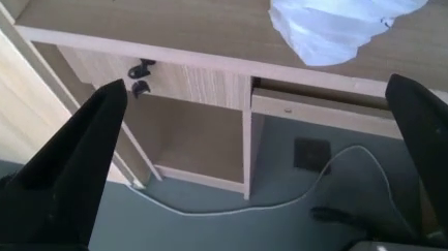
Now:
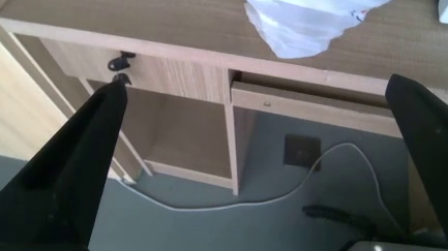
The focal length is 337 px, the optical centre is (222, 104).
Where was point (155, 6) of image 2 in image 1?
[176, 13]
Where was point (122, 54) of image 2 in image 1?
[142, 61]
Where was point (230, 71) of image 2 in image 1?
[252, 78]
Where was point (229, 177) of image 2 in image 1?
[241, 181]
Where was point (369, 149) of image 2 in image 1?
[380, 152]
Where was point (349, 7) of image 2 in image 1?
[381, 14]
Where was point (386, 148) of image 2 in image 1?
[398, 151]
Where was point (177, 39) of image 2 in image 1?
[200, 47]
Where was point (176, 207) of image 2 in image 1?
[186, 211]
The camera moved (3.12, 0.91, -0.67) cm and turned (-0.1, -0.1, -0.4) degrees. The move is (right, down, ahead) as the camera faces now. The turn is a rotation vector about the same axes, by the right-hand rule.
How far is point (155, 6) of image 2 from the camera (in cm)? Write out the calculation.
In image 1: (176, 13)
Lens distortion: small
Corrected for the turn = (176, 13) rotated by (0.1, 0.1, 0.4) degrees = (177, 12)
Disparity in x = 177 − 155 = 22 px
Pixels from centre = 177 − 222 = -45 px
Depth = (focal length × move right − pixels from centre × move ahead) / disparity = (337 × 3.12 − (-45) × (-0.67)) / 22 = (1051.44 − 30.15) / 22 = 1021.29 / 22 = 46.4 cm
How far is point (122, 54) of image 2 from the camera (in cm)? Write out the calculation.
In image 1: (142, 61)
Lens distortion: small
Corrected for the turn = (142, 61) rotated by (0.1, 0.1, 0.4) degrees = (143, 60)
Disparity in x = 143 − 122 = 21 px
Pixels from centre = 143 − 222 = -79 px
Depth = (focal length × move right − pixels from centre × move ahead) / disparity = (337 × 3.12 − (-79) × (-0.67)) / 21 = (1051.44 − 52.93) / 21 = 998.51 / 21 = 47.5 cm
